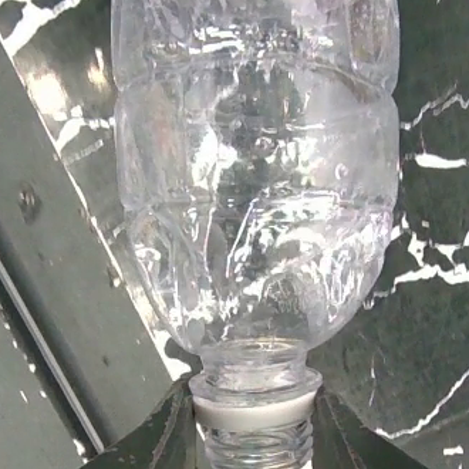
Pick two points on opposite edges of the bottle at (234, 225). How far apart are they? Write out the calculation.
Actual span ≈ 6.2 cm
Edges: (128, 225), (391, 225)
Span in pixels = 391 − 128 = 263 px
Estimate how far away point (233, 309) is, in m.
0.121
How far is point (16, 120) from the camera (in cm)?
19.6
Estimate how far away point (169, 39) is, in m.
0.111
